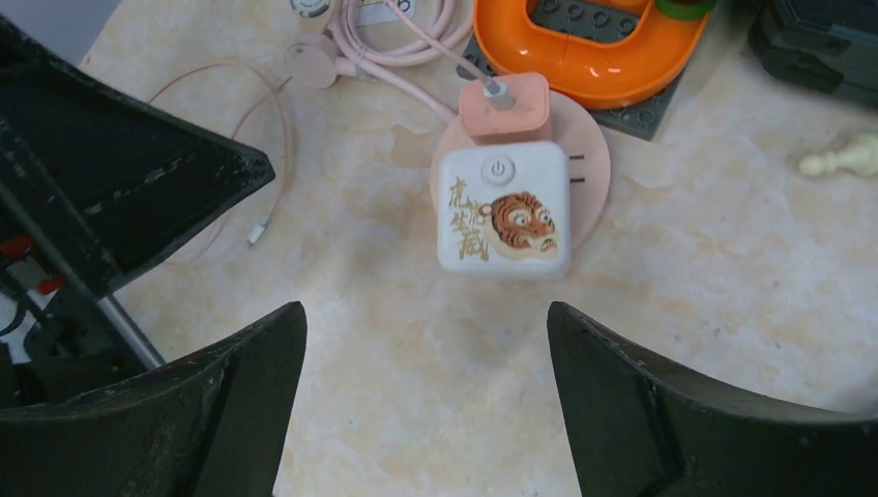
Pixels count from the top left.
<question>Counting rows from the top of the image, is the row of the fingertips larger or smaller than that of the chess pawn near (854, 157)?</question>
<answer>Larger</answer>
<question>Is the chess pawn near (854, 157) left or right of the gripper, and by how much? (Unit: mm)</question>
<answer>Right 204mm</answer>
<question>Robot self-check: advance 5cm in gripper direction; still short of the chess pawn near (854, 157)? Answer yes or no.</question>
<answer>Yes</answer>
